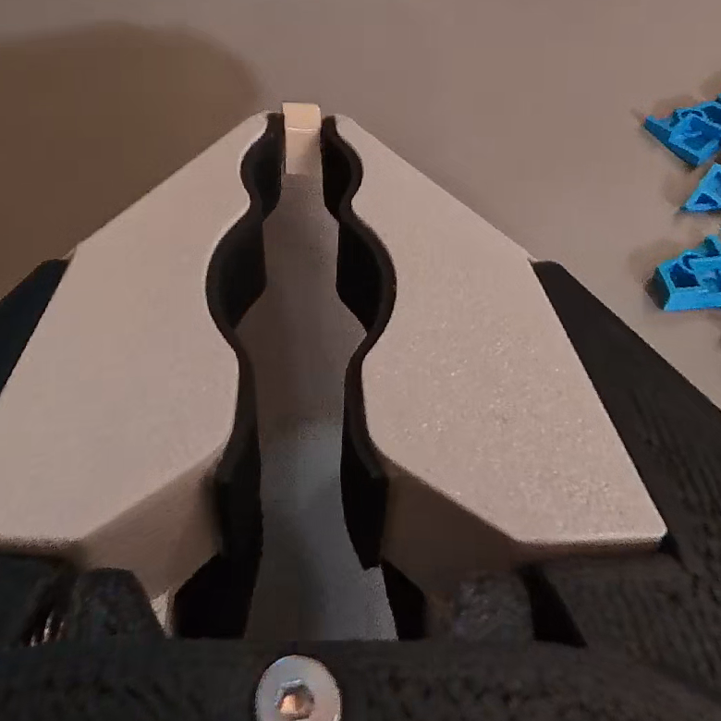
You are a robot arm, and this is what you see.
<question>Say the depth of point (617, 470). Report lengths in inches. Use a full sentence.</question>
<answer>Measured from the camera, point (617, 470) is 3.0 in away.</answer>
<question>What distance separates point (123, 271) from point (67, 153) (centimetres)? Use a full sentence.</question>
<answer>Point (67, 153) lies at a distance from point (123, 271) of about 9.3 cm.</answer>
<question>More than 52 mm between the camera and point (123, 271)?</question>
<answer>yes</answer>
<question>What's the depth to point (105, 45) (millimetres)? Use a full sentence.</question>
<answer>Point (105, 45) is at a depth of 174 mm.</answer>
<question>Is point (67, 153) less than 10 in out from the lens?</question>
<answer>yes</answer>
